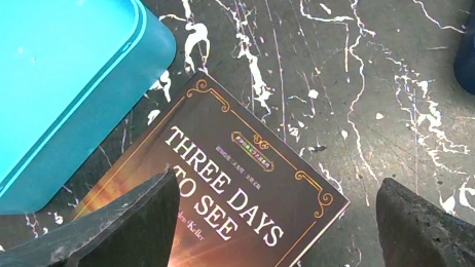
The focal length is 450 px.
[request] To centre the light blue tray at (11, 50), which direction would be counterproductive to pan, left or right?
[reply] right
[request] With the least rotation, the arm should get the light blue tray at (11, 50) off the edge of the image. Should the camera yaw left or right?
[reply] right
